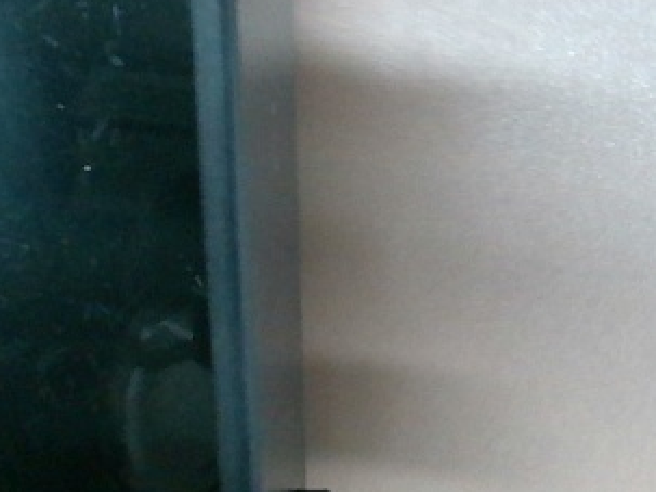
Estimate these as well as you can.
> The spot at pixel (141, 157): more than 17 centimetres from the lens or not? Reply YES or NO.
YES
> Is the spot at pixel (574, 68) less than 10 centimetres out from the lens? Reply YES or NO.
NO
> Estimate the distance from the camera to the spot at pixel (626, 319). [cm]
21.4 centimetres from the camera.
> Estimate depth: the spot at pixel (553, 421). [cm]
Around 22.1 centimetres.
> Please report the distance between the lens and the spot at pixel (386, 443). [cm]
It's 22.8 centimetres away.
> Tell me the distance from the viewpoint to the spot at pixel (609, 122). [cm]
Roughly 20.5 centimetres.
